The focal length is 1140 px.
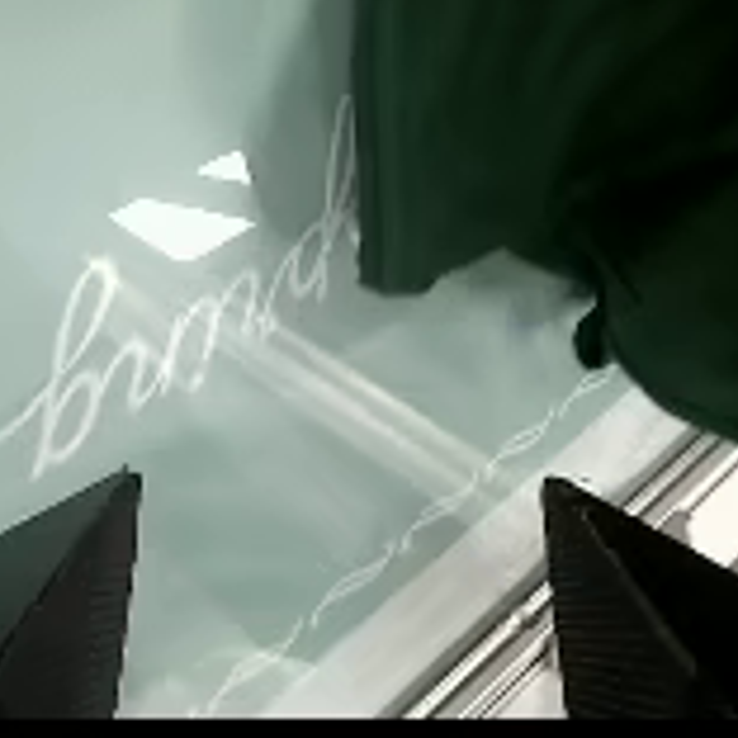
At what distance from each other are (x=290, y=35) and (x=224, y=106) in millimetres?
20

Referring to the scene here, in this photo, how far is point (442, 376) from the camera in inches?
12.04

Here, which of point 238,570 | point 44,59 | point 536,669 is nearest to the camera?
point 44,59

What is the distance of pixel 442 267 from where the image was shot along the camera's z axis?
10.52 inches

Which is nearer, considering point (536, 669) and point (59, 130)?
point (59, 130)

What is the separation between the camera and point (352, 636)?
1.078 ft

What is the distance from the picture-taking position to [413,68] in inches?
9.18

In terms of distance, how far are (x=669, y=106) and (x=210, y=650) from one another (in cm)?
17.5

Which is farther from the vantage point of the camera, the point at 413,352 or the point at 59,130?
the point at 413,352

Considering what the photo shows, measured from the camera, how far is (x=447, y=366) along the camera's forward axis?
306 mm

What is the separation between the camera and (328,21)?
0.742ft

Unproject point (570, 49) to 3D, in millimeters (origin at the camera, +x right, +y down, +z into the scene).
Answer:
(45, -71, 253)

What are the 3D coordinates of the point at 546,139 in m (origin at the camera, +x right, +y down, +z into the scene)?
(0.042, -0.054, 0.265)

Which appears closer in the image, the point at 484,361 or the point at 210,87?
the point at 210,87

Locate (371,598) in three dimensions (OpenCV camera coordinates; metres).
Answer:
(0.001, 0.066, 0.328)

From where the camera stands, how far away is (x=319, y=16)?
0.736 ft

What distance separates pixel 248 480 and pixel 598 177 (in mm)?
113

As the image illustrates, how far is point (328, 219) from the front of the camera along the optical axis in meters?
0.25

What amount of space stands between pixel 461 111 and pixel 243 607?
0.14 meters

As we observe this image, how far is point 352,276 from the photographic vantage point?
0.867 ft

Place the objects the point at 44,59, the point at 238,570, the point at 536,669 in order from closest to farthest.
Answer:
the point at 44,59 → the point at 238,570 → the point at 536,669

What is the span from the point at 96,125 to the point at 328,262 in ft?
0.23

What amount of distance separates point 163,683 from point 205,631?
0.02 m
